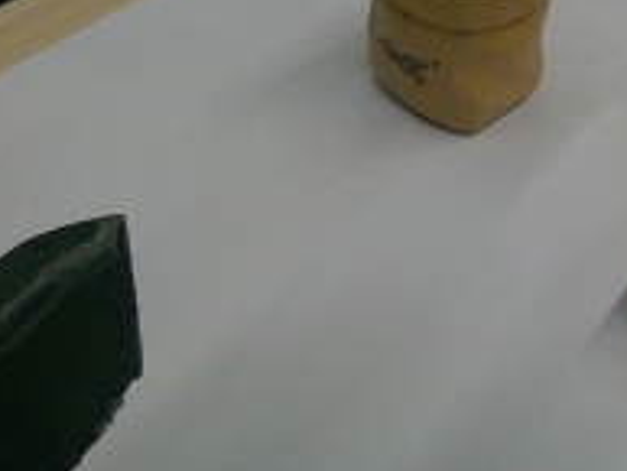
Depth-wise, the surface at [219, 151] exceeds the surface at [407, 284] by 5.9 centimetres.
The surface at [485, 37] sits 28.1 centimetres from the camera.
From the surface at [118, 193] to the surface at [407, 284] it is 13.7 centimetres.
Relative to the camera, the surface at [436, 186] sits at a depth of 30.7 centimetres.
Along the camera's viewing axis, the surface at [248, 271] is 29.1 centimetres out.
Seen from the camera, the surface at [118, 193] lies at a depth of 32.7 centimetres.
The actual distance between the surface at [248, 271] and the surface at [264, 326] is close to 2.8 centimetres.
